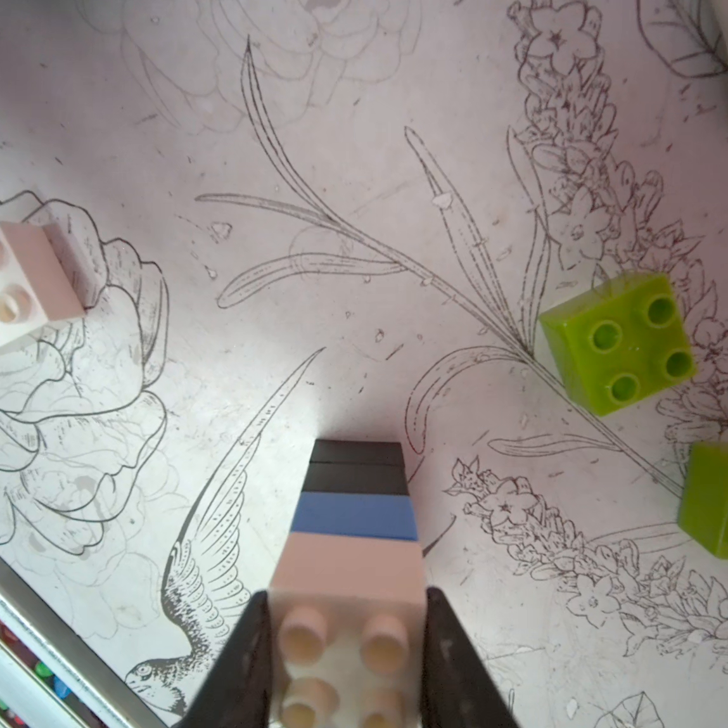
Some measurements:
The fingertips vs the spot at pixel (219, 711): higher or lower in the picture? Higher.
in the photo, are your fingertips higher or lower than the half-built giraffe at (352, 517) Lower.
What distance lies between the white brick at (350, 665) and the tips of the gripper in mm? Roughly 11 mm.
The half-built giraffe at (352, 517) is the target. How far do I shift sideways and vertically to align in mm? Right: 1 mm, up: 6 mm.
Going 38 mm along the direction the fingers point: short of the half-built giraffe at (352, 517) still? No.
